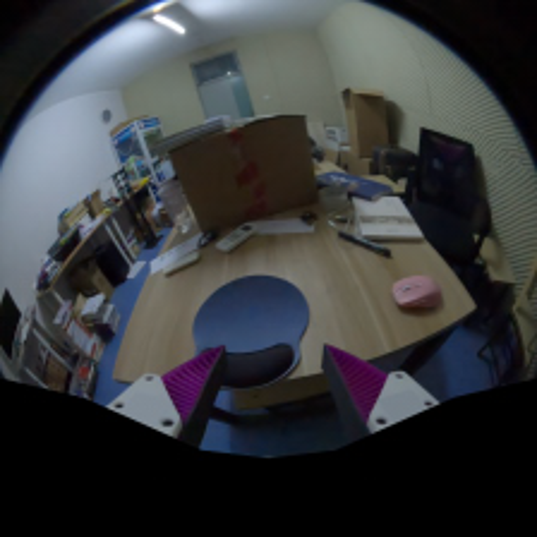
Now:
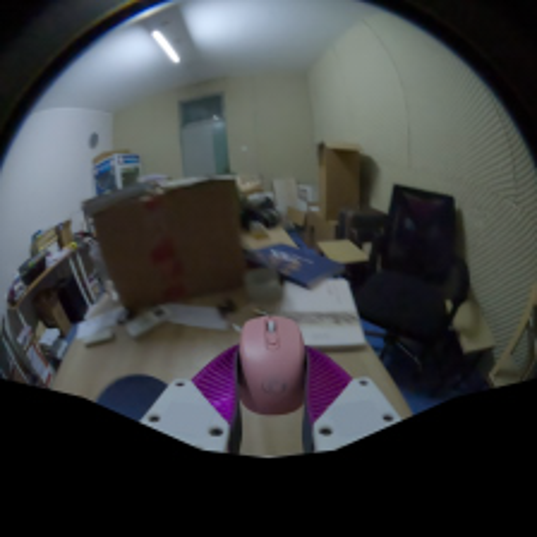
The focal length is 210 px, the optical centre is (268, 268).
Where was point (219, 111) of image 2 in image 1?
[234, 67]
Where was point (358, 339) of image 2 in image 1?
[419, 234]
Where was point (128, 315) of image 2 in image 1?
[210, 237]
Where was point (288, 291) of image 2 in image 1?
[356, 203]
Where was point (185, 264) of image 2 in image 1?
[267, 185]
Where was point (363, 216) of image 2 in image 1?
[395, 154]
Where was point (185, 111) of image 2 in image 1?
[199, 71]
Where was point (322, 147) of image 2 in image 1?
[348, 92]
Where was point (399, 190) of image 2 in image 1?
[425, 133]
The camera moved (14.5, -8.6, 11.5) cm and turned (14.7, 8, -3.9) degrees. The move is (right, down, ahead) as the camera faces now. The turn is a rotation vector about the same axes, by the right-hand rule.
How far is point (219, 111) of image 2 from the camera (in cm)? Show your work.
Same point in image 1: (234, 67)
Lens distortion: too large to triangulate
Depth by eye: about 285.5 cm
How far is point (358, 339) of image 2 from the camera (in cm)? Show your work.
Same point in image 1: (419, 234)
Lens distortion: too large to triangulate
Depth by eye: about 37.3 cm
